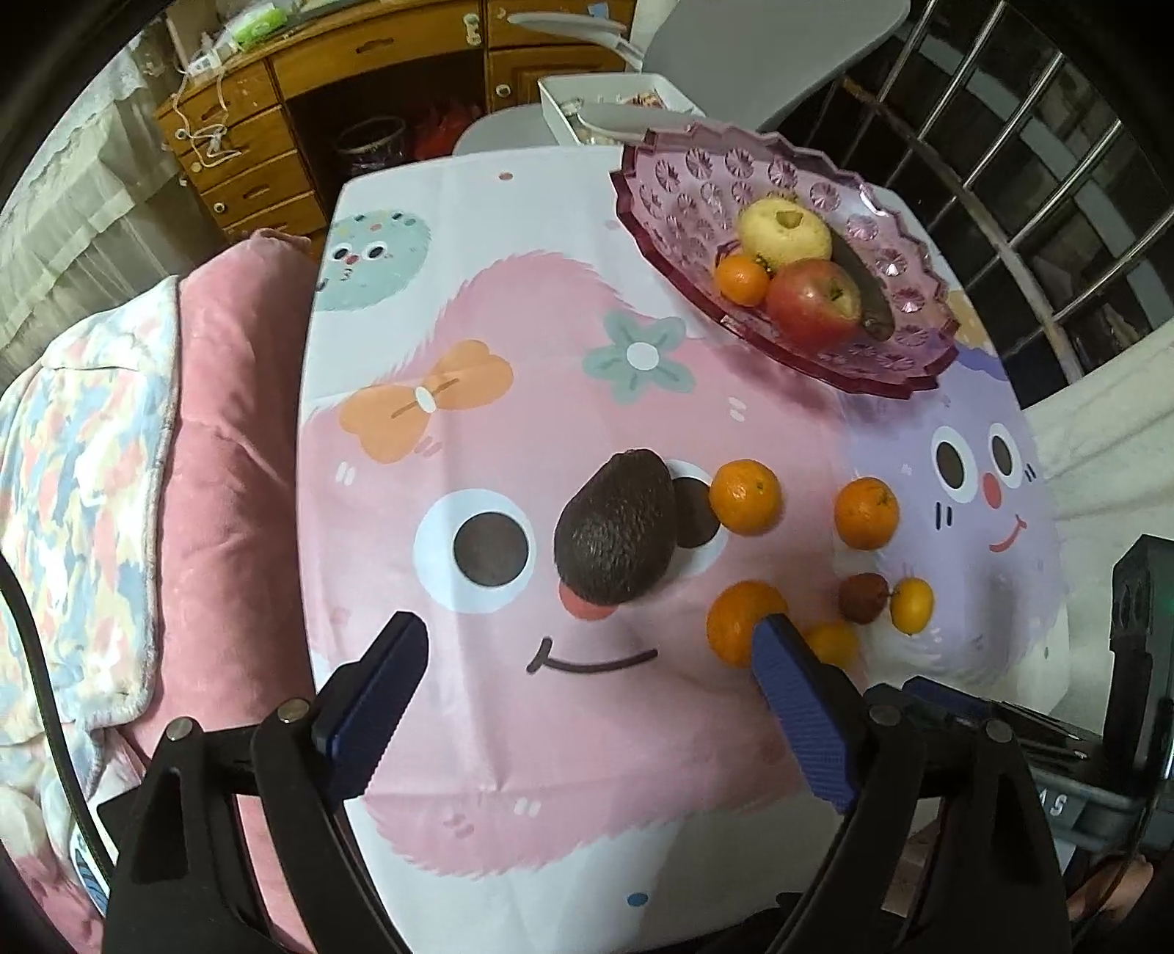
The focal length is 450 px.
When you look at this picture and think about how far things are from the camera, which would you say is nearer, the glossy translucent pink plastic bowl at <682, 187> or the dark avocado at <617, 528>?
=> The dark avocado.
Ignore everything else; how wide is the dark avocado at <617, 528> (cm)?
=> Approx. 7.2 centimeters.
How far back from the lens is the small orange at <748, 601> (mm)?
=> Approx. 210 millimeters.
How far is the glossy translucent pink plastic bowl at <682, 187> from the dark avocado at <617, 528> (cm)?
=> Approx. 27.9 centimeters.
